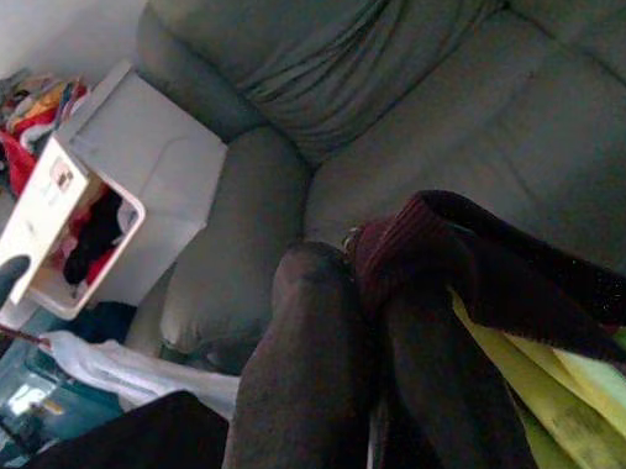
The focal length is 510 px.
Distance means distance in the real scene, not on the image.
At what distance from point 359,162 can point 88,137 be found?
0.471m

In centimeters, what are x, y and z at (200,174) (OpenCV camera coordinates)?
(-22.2, -11.9, 99.2)

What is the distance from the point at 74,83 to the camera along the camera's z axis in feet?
4.241

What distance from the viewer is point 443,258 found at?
2.86 inches

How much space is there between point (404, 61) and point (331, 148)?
0.741ft

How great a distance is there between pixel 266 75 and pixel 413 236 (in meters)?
1.019

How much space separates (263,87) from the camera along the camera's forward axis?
104.6cm

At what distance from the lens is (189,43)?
3.532ft

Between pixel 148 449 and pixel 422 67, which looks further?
pixel 422 67

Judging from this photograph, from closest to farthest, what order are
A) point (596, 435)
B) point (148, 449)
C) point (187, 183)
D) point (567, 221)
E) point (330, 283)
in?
point (330, 283) → point (596, 435) → point (148, 449) → point (567, 221) → point (187, 183)

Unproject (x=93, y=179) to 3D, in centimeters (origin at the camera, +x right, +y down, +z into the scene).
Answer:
(-35.3, -8.9, 80.5)

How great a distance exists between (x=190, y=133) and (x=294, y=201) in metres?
0.280

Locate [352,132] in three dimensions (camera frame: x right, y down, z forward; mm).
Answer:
(80, -205, 1004)

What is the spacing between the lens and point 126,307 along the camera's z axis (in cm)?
103.6

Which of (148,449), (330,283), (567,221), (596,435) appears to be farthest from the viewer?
(567,221)

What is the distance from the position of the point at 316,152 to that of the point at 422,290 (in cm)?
101.5

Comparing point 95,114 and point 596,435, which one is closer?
point 596,435

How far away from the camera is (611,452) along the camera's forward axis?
0.314ft

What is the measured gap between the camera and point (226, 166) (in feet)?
3.471

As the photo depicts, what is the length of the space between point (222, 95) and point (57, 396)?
0.707 metres

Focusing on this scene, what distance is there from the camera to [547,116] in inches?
23.54

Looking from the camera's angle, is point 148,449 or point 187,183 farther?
point 187,183

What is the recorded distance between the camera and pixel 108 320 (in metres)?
1.013
